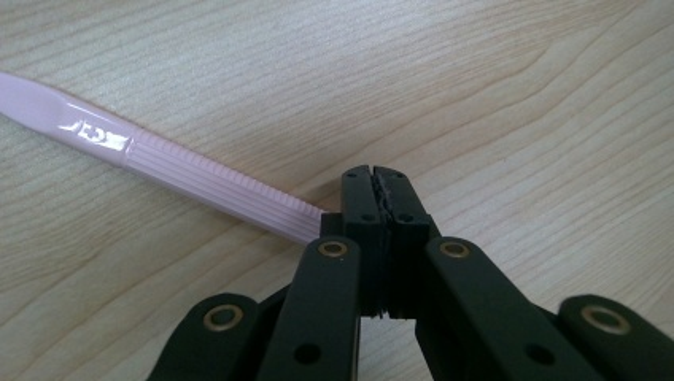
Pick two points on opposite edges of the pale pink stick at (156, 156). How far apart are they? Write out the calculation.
Actual size ≈ 1.1 cm
Edge pixels: (149, 174), (165, 139)
Apparent size = sqrt((165 - 149)^2 + (174 - 139)^2) = 38 px
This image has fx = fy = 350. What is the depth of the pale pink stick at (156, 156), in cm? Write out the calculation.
Depth = focal length * actual size / apparent size = 350 * 1.1 / 38 = 10.1 cm
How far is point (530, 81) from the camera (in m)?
0.123
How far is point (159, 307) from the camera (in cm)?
10.4
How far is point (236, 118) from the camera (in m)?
0.103
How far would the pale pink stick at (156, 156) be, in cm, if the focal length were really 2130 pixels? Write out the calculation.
Depth = focal length * actual size / apparent size = 2130 * 1.1 / 38 = 61.7 cm
